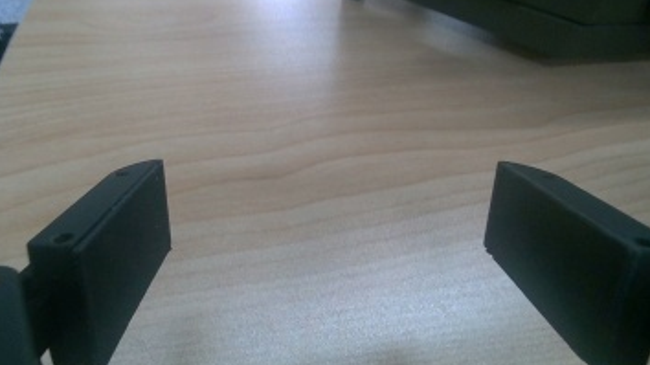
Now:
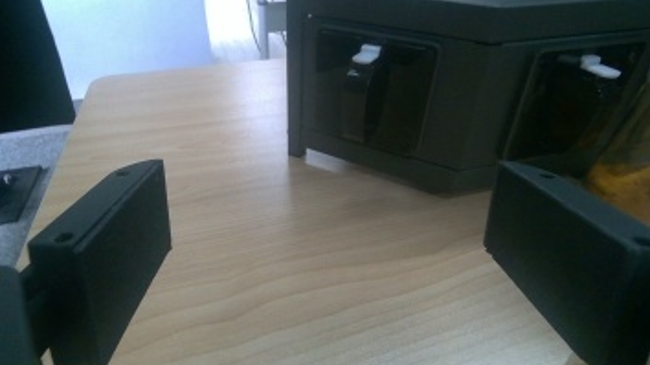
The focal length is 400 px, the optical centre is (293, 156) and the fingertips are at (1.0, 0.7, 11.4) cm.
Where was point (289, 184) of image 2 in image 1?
[342, 29]
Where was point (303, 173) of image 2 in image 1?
[361, 18]
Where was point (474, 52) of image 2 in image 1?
out of view
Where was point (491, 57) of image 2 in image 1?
out of view
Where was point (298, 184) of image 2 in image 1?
[354, 30]
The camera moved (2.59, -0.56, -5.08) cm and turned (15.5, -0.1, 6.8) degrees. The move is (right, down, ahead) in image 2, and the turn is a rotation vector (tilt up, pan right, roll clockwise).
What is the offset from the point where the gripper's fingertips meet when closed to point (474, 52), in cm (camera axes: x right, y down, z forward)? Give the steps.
Match in image 1: out of view, so can't triangulate
Depth ≈ 20.4 cm
Right of the camera = (x - centre x) * depth / focal length = (474 - 293) * 20.4 / 400 = 9.2 cm
Down from the camera = (y - centre y) * depth / focal length = (52 - 156) * 20.4 / 400 = -5.3 cm
Offset = (right, down, depth) - fingertips = (9.2, -5.3, 20.4) - (1.0, 0.7, 11.4) = (8.2, -6.0, 9.0) cm
Between the fingers? no
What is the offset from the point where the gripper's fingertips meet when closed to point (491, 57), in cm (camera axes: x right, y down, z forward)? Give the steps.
Match in image 1: out of view, so can't triangulate
Depth ≈ 20.2 cm
Right of the camera = (x - centre x) * depth / focal length = (491 - 293) * 20.2 / 400 = 10.0 cm
Down from the camera = (y - centre y) * depth / focal length = (57 - 156) * 20.2 / 400 = -5.0 cm
Offset = (right, down, depth) - fingertips = (10.0, -5.0, 20.2) - (1.0, 0.7, 11.4) = (9.0, -5.7, 8.8) cm
Between the fingers? no
